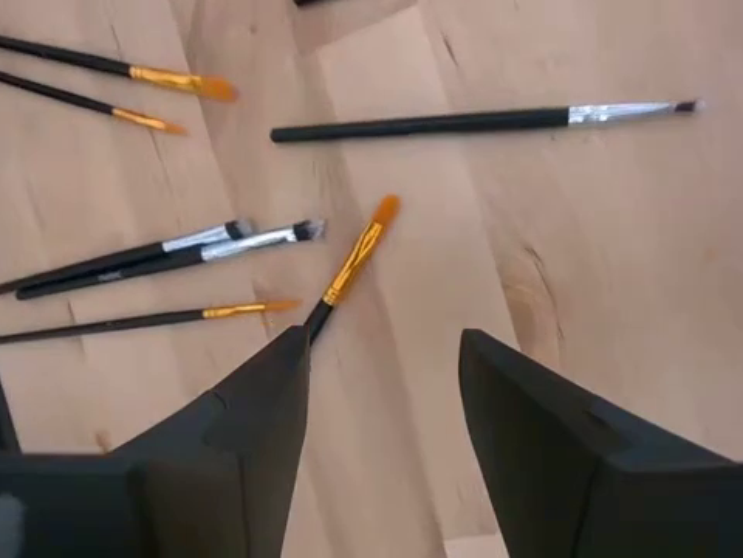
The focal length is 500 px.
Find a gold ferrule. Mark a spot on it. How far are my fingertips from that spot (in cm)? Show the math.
Where the fingertips would meet: pixel (391, 367), depth ≈ 10.9 cm
Gold ferrule: pixel (369, 239), depth ≈ 18.5 cm
Ahead = object depth − fingertip depth = 18.5 − 10.9 = 7.6 cm
Right of the fingertips ≈ -0.1 cm
Down from the fingertips ≈ -3.4 cm
Total distance = √(ahead² + right² + down²) = √(7.6² + (-0.1)² + (-3.4)²) = 8.3 cm
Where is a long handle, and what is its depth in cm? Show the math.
Location: (530, 118)
Opposite edges: (271, 136), (568, 116)
Apparent span = √((568 − 271)² + (136 − 116)²) = 298 px
Physical span ≈ 10.5 cm
Distance from the camera = focal length × physical span ÷ apparent span = 500 × 10.5 ÷ 298 = 17.6 cm
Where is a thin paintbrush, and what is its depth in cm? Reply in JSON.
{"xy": [214, 87], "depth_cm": 19.9}
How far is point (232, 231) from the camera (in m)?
0.20
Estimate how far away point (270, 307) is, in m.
0.20
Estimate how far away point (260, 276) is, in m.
0.20
